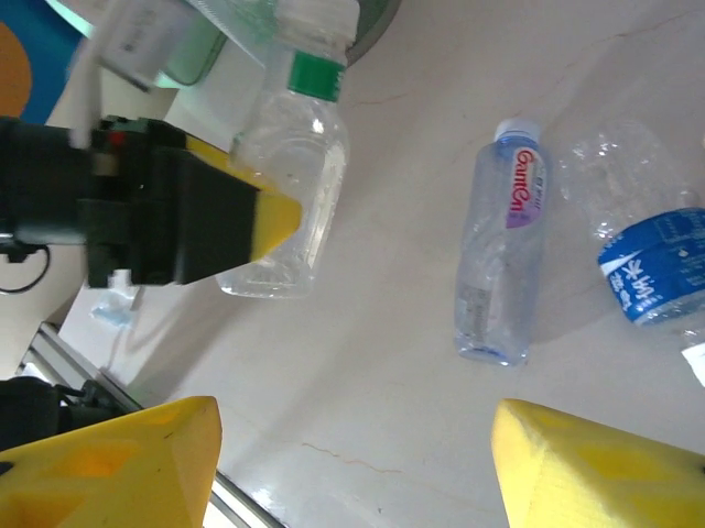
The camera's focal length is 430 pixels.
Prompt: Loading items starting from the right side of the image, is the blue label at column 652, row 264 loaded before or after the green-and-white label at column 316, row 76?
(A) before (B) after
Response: (A) before

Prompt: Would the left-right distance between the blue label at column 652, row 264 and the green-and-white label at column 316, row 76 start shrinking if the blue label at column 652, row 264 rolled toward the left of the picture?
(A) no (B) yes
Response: (B) yes

